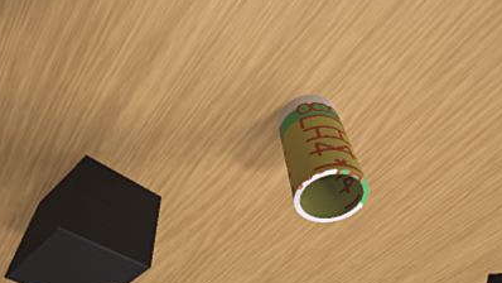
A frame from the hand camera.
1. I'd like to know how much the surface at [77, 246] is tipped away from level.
About 0°
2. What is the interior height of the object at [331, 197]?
About 5.0 centimeters
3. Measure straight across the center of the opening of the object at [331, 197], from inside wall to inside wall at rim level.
About 2.8 centimeters
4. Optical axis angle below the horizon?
About 51°
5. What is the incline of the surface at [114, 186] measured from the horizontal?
About 90°
